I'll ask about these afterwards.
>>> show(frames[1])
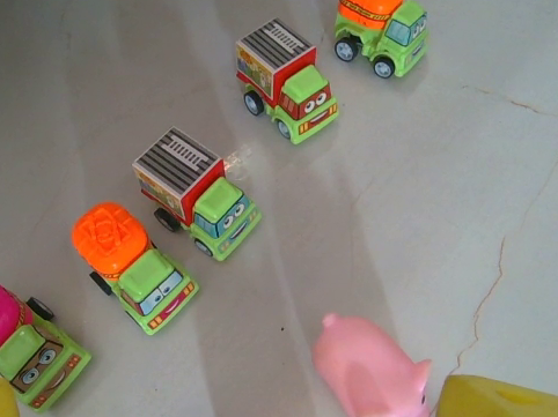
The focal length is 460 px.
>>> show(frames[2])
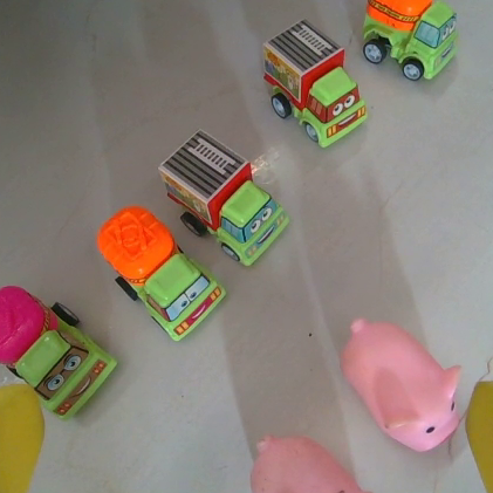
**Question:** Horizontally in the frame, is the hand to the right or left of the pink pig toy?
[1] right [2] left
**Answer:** 2

